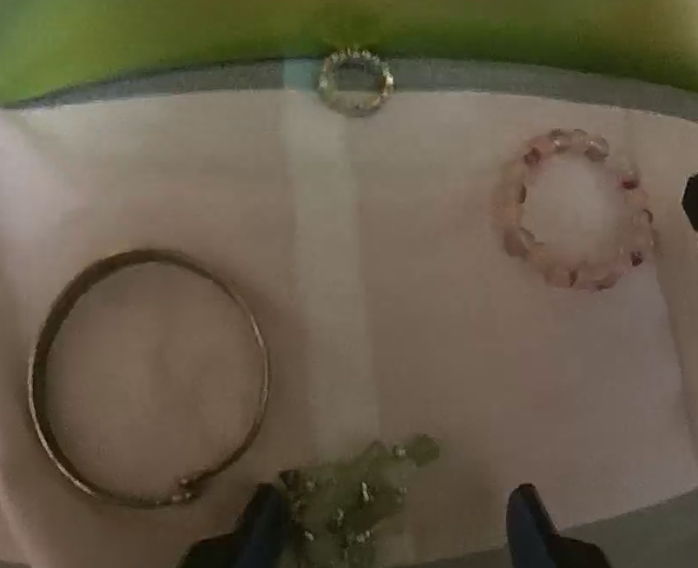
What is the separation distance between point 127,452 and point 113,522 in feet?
0.06

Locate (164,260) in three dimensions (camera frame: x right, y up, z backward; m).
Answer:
(-0.045, 0.007, -0.126)

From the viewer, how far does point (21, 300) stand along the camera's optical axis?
4.60 inches

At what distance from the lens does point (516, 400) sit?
13.4 cm

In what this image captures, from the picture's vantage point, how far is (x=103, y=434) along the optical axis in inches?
4.45

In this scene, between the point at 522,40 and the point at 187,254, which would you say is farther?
the point at 522,40

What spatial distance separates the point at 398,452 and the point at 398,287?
0.04m

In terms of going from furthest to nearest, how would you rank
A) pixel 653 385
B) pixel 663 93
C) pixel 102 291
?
pixel 663 93
pixel 653 385
pixel 102 291

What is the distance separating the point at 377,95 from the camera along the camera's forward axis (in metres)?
0.15

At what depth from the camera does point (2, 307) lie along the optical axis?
11.4cm

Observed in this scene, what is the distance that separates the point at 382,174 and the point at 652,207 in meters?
0.10

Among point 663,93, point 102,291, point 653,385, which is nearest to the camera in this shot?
point 102,291

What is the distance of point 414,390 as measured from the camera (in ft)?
0.42

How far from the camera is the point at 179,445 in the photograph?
11.6 cm

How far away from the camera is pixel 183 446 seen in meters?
0.12

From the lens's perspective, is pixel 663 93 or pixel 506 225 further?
pixel 663 93

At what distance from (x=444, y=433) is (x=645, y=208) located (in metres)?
0.10

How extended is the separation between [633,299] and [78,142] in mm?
169

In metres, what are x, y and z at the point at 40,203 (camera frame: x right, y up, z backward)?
(-0.081, 0.024, -0.124)

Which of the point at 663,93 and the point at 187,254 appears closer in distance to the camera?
the point at 187,254

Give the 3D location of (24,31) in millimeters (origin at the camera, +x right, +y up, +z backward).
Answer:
(-81, 65, -104)

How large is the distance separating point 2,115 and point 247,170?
7.9cm

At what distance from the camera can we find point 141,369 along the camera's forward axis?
0.12 meters
